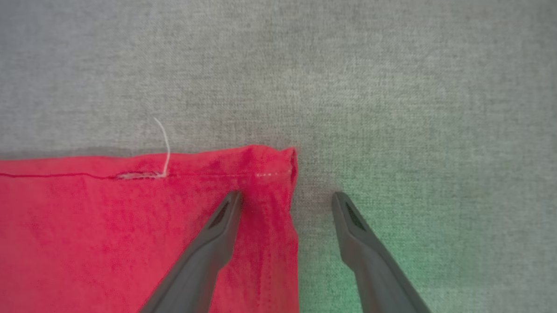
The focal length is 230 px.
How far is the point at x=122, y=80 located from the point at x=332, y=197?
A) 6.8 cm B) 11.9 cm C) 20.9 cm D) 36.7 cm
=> B)
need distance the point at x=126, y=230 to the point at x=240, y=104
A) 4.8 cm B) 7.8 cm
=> B)
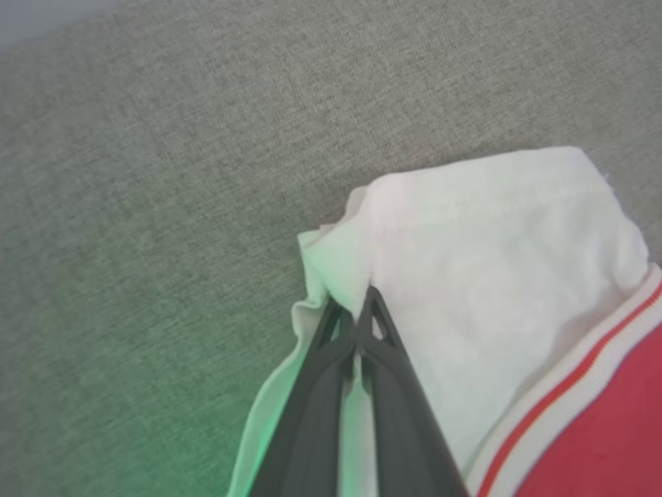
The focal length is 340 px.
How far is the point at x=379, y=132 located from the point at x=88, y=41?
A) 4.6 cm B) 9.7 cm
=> B)
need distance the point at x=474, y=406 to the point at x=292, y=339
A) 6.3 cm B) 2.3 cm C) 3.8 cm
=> A)
